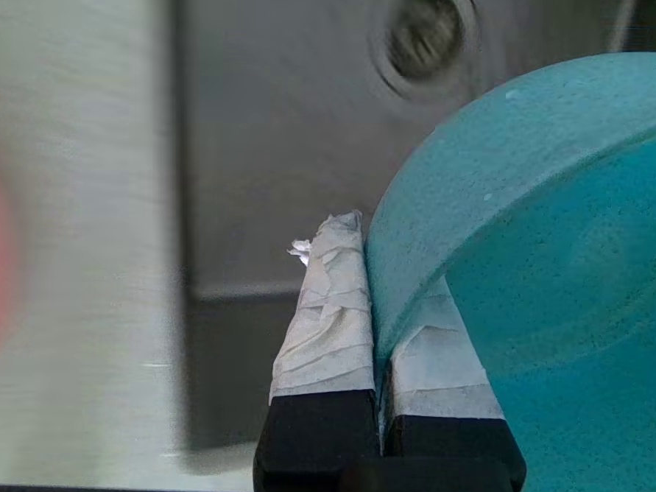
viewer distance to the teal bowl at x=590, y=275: 17.9 centimetres.
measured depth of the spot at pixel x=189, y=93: 42.4 centimetres.
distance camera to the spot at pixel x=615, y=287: 18.1 centimetres.
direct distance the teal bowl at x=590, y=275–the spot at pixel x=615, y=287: 1.2 centimetres.
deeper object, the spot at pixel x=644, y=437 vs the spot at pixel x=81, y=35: The spot at pixel x=81, y=35.
